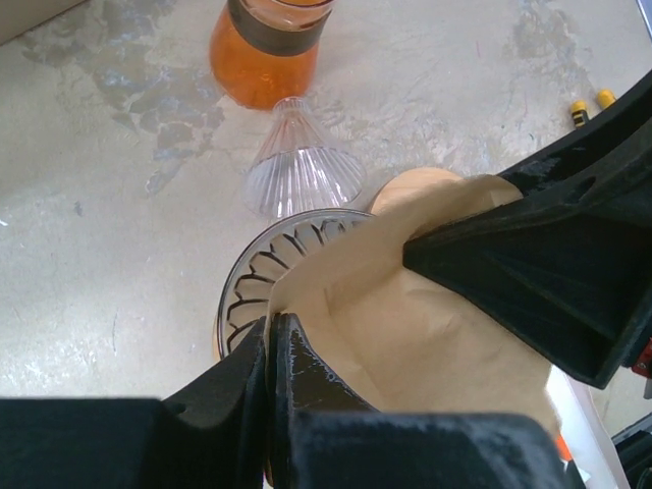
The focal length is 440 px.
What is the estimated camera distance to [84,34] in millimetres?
336

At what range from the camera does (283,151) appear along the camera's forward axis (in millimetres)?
365

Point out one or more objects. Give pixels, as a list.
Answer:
- orange glass (268, 59)

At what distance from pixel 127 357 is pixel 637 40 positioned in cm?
62.4

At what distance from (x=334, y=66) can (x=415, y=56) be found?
8.4cm

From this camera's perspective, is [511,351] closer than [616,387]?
Yes

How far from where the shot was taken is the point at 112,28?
343mm

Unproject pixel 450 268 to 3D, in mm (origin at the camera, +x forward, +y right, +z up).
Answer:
(156, 44, -8)

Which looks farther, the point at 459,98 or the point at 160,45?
the point at 459,98

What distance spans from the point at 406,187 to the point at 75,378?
299 mm

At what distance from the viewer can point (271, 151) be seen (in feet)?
1.18

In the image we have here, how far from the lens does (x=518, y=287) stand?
0.14 m

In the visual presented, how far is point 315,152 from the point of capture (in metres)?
0.38

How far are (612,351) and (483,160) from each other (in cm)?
33.5

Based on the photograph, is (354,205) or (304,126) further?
(354,205)

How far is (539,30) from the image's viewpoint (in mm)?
472

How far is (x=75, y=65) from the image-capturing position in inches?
13.06

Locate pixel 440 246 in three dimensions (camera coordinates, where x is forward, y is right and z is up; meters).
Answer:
(0.153, 0.039, -0.001)
